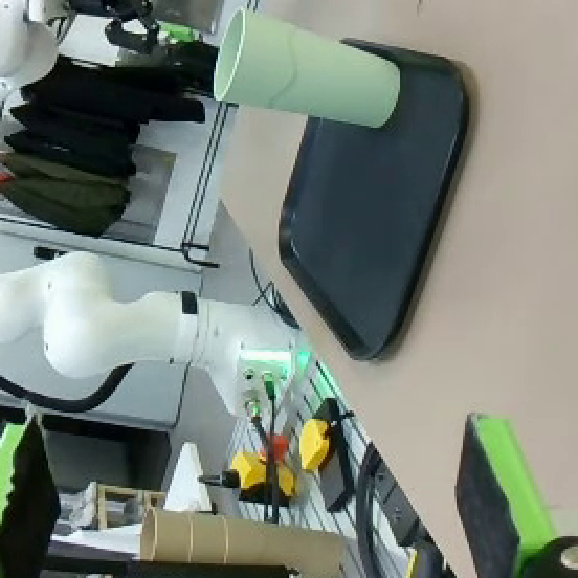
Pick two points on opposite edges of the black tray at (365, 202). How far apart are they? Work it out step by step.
Physical size ≈ 26.3 cm
Edges: (325, 319), (414, 52)
Apparent size = √((414 - 325)² + (319 - 52)²) = 281 px
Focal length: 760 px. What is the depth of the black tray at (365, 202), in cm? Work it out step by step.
Depth = focal length · physical size / apparent size = 760 · 26.3 / 281 = 71.1 cm
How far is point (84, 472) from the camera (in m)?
4.75
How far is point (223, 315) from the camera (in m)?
1.15
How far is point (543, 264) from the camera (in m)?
0.44
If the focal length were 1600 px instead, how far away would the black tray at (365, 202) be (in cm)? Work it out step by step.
Depth = focal length · physical size / apparent size = 1600 · 26.3 / 281 = 149.8 cm
